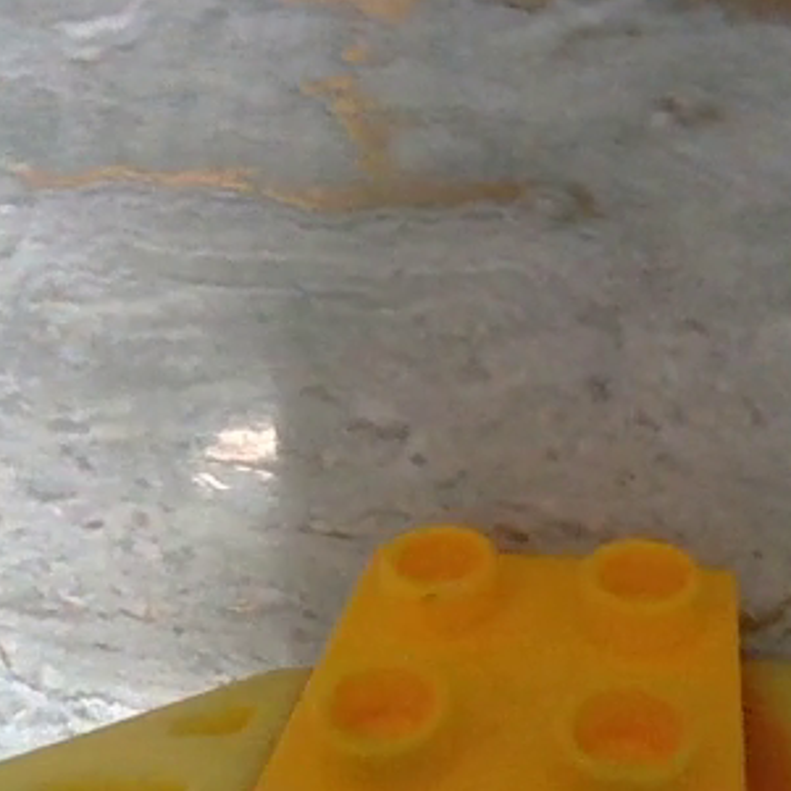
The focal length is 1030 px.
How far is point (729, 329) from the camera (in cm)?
7.8
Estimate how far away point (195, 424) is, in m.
0.090
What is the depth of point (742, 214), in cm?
7.5
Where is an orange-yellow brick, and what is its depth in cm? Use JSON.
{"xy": [505, 768], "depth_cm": 6.8}
